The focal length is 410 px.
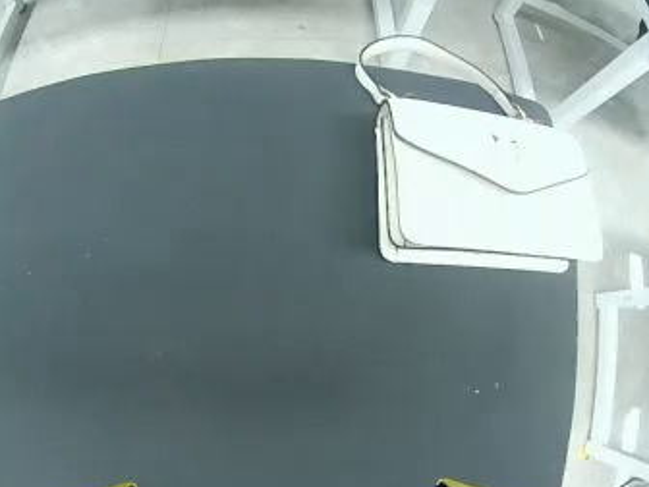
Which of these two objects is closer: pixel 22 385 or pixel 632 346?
pixel 22 385

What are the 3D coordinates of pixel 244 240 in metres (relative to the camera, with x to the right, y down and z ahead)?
(-0.066, -0.003, 0.334)

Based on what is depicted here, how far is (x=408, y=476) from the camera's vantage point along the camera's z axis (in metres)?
0.30

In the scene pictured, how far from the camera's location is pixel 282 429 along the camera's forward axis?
0.30 metres

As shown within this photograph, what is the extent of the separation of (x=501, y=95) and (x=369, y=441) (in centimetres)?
36.2

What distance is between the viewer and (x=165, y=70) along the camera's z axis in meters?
0.36

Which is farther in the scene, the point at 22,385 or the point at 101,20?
the point at 101,20

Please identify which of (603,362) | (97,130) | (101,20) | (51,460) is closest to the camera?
(51,460)

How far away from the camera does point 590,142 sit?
1313mm

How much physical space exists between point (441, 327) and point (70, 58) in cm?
152.8

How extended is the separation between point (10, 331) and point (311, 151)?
1.071ft

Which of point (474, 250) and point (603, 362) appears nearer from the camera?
point (474, 250)

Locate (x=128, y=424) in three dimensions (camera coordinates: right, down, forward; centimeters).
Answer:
(-16.6, 14.7, 29.0)

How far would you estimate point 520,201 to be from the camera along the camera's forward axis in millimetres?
300

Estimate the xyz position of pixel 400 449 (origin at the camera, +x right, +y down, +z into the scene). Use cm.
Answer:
(6.8, 17.0, 30.9)

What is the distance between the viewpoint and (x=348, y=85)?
0.38m

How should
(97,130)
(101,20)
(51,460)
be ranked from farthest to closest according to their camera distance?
(101,20)
(97,130)
(51,460)

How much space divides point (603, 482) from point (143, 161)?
1.65 metres

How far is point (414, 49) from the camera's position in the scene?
395 millimetres

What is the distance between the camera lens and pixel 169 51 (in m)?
1.21

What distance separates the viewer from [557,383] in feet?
1.10

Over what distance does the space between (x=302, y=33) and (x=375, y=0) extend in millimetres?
312

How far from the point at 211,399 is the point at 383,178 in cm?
23.4
